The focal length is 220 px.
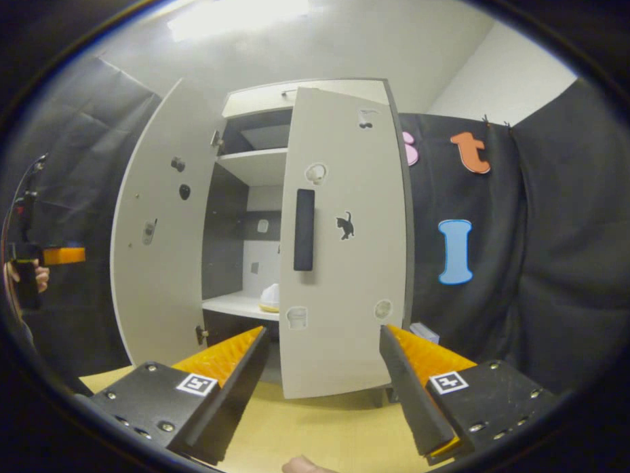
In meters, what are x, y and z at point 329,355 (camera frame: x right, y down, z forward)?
(0.025, 0.248, 0.342)

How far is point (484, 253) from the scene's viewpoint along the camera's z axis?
2.444ft

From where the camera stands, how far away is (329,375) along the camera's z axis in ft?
1.098

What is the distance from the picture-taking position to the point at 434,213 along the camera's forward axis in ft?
2.726

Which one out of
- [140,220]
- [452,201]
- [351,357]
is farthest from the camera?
[452,201]

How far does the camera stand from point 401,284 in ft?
1.292

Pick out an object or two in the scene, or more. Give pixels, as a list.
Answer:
- worktop (323, 431)

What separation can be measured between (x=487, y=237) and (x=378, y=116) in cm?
76.9

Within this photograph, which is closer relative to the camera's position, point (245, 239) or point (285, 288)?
point (285, 288)

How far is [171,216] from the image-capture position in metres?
0.385

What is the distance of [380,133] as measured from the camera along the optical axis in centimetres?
42.8

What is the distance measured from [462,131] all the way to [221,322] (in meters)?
1.449

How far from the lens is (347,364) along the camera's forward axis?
347 millimetres

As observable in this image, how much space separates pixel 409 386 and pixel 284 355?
0.308 metres

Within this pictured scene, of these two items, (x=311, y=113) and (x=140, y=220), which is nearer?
(x=140, y=220)

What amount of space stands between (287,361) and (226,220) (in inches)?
20.08

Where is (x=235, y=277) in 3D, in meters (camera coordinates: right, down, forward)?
(-0.282, 0.162, 0.720)

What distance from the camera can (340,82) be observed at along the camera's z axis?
51.8 cm
